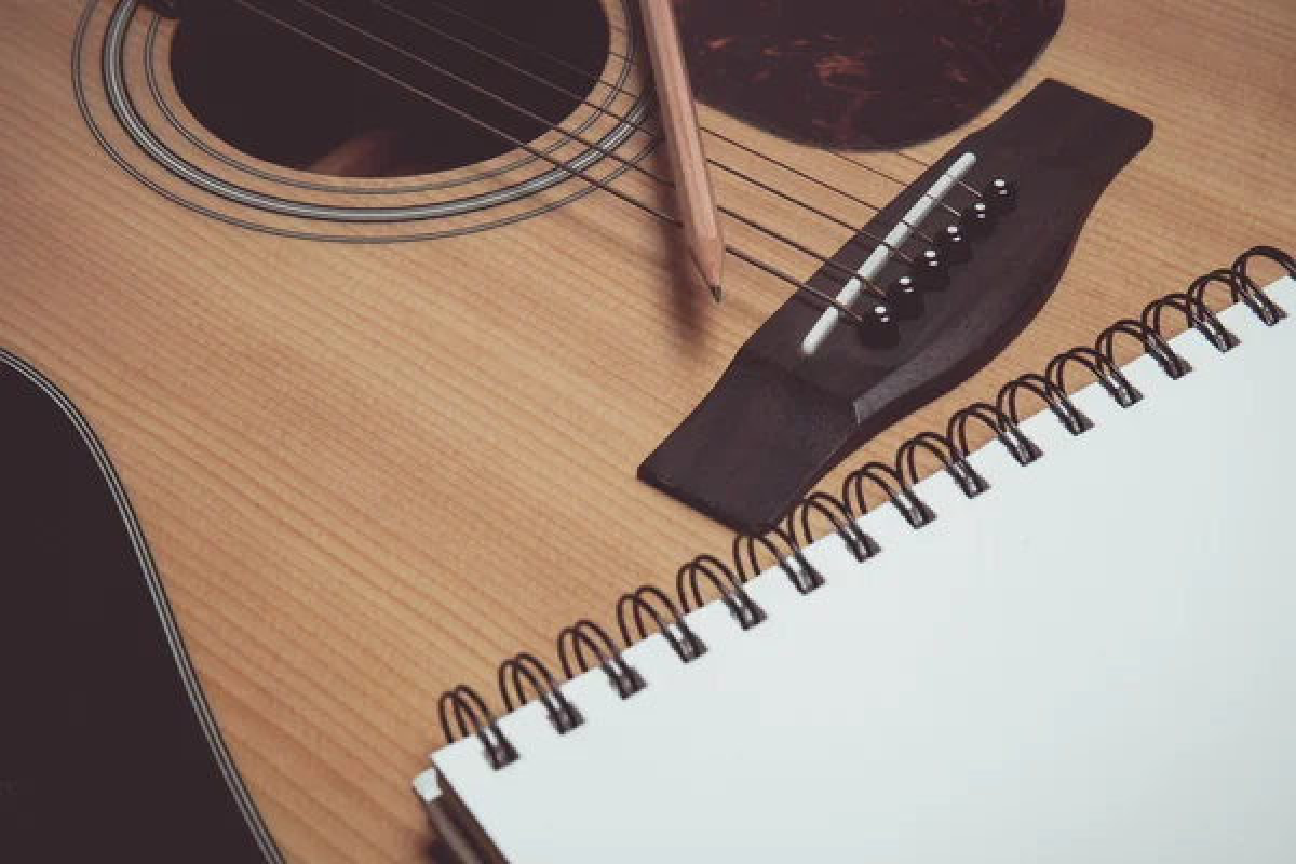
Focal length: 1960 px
Input: Distance of the guitar bridge @ [903, 327] from the lens (meters)? Reply in plain English.
Output: Around 0.484 metres.
Input: Can you tell how far the spot at pixel [1294, 562] is from the camera (meters)? Reply in plain English.
Output: The spot at pixel [1294, 562] sits about 0.426 metres away.
Input: Report the depth value at the spot at pixel [746, 646]. (in meters) Reply in plain English.
Output: Somewhere near 0.409 metres.
Input: What is the distance between the camera and the spot at pixel [899, 694] (meters)? Reply in plain English.
Output: 0.403 metres from the camera.
Input: distance camera the spot at pixel [294, 500]
(in meters) Reply in plain English.
Output: Its depth is about 0.463 metres.
